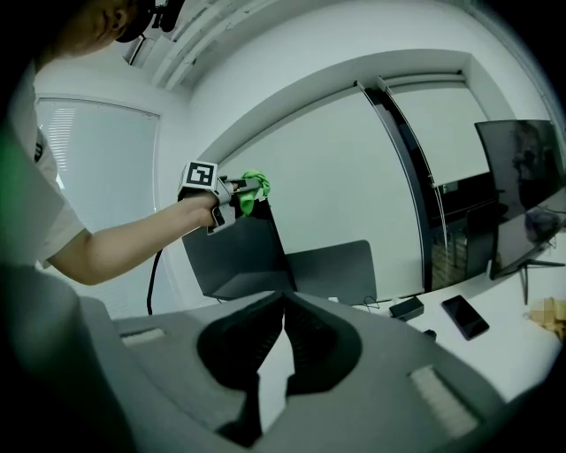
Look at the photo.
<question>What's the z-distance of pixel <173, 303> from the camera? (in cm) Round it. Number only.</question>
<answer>66</answer>
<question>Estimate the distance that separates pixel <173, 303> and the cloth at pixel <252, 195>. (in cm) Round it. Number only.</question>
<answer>93</answer>
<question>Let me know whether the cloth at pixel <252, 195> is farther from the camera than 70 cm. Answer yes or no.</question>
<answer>No.</answer>
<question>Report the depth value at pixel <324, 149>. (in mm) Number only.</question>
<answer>600</answer>
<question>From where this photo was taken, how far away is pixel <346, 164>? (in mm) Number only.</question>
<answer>564</answer>
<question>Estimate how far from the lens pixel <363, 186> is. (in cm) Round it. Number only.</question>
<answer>54</answer>
